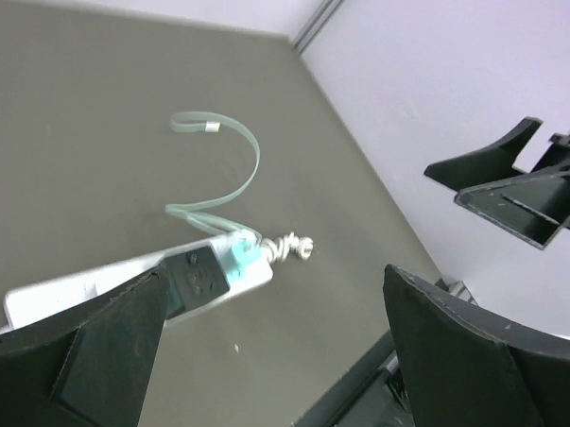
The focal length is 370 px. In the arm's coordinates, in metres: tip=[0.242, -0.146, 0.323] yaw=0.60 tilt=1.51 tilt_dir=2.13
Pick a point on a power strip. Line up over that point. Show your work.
Power strip: pixel (28, 304)
Going straight down, the gripper lands at: (109, 400)
Gap right in the image ≈ -0.096 m
Gap up in the image ≈ 0.065 m
Image right, in the arm's axes = (cos(yaw), sin(yaw)) = (cos(0.60), sin(0.60)) = (0.825, 0.565)
Image up, in the arm's axes = (-sin(yaw), cos(yaw)) = (-0.565, 0.825)
Move = gap right × image right + gap up × image up = -0.096 × (0.825, 0.565) + 0.065 × (-0.565, 0.825) = (-0.116, -0.001) m
Target = tip + move = (0.242, -0.146) + (-0.116, -0.001) = (0.126, -0.147) m
Distance to move = √((-0.116)² + (-0.001)²) = 0.116 m
Lined up to begin with (within 0.02 m)? 0.116 ≥ 0.02, so no
